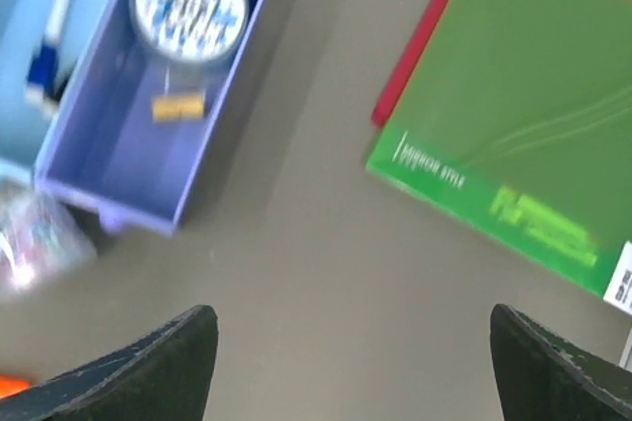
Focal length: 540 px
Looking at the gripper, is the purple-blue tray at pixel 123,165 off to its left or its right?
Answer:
Left
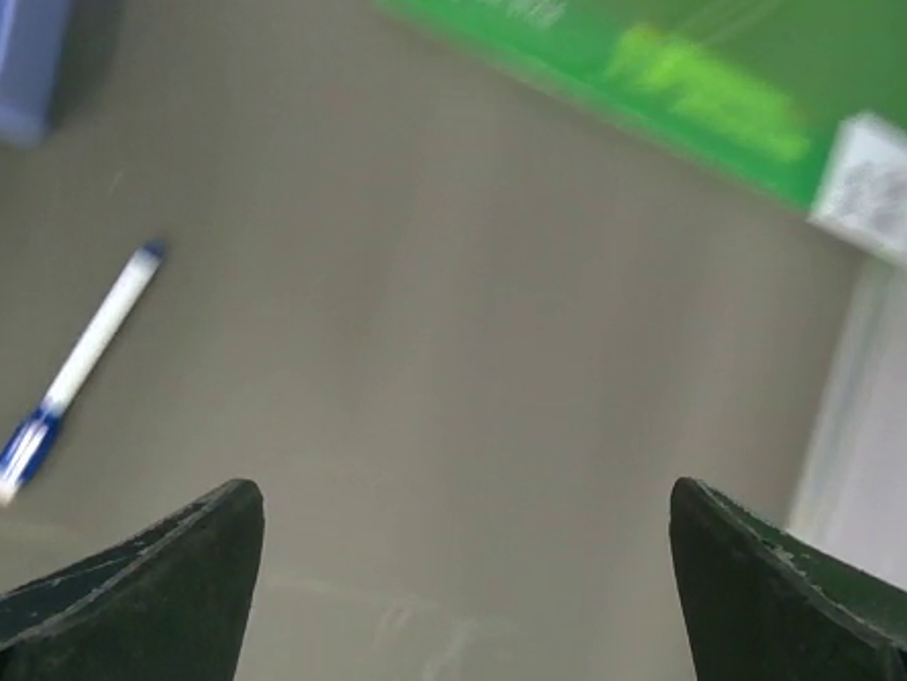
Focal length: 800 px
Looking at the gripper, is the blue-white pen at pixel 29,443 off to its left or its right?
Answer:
Left
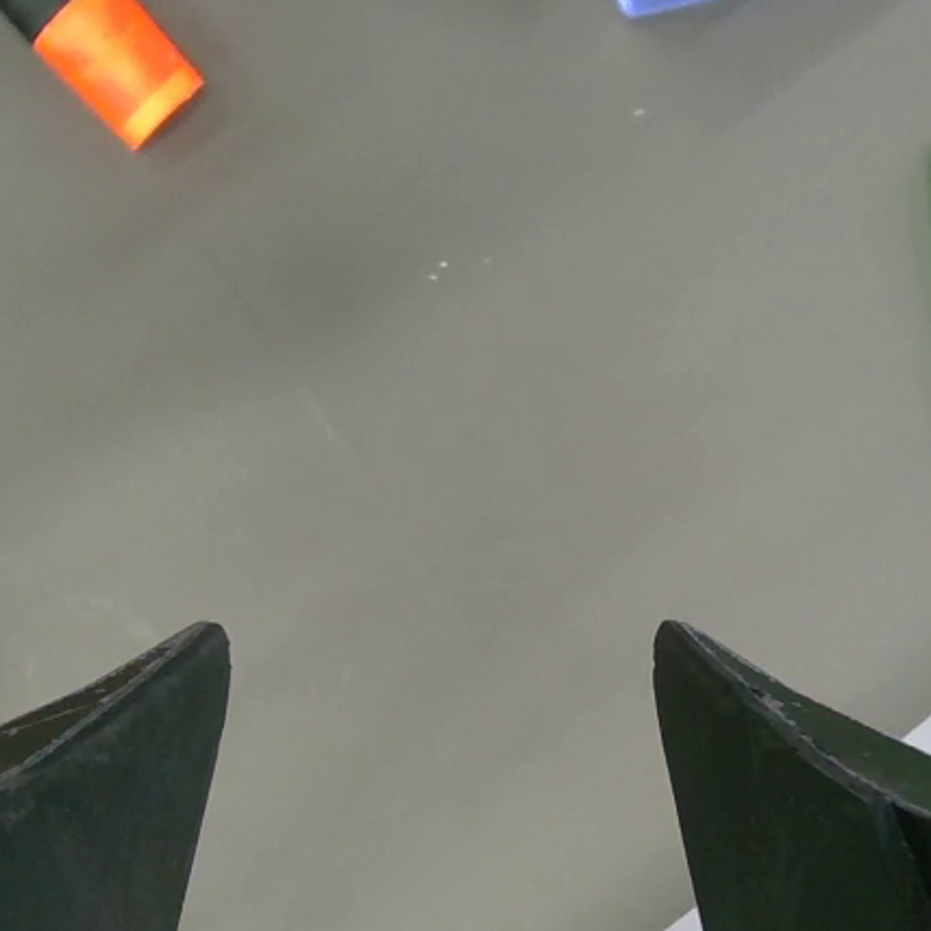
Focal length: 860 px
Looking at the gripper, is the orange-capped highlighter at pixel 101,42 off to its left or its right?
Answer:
Left
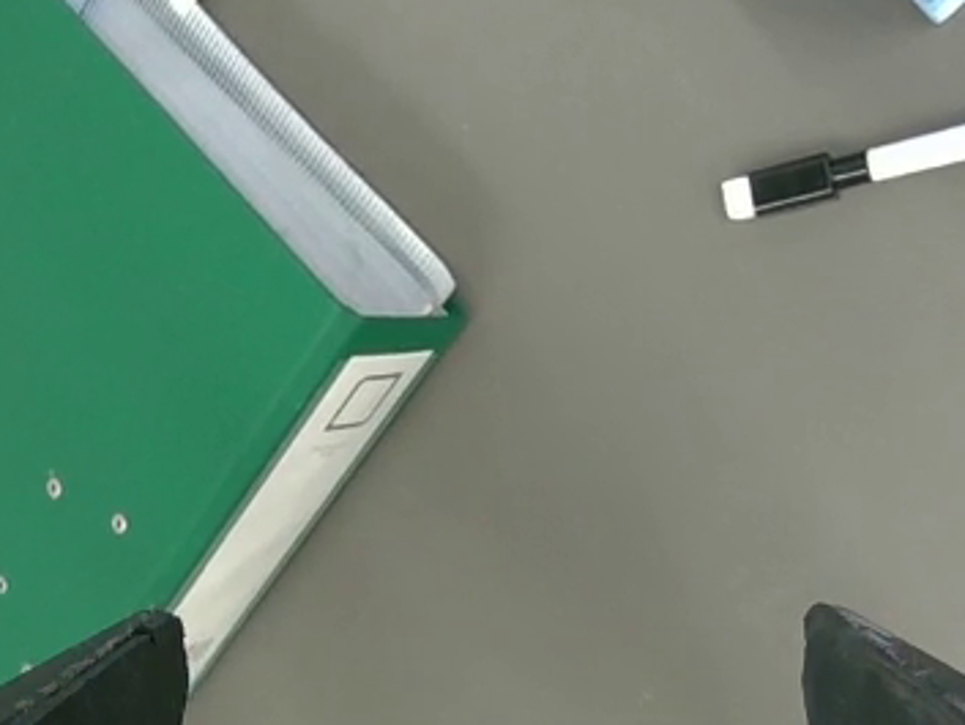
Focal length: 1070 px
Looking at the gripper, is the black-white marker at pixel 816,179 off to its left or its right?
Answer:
Right
